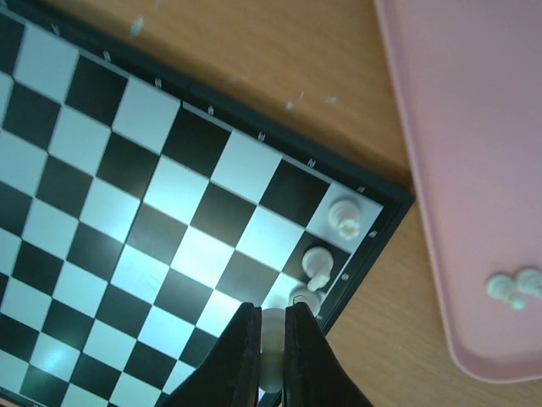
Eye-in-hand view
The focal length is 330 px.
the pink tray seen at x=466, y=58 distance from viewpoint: 0.18 metres
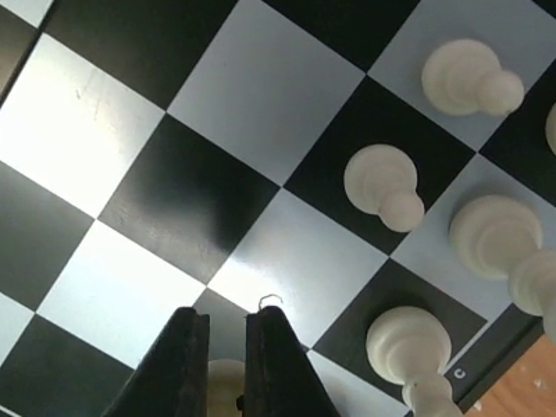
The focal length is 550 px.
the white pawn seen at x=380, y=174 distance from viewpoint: 0.11 metres
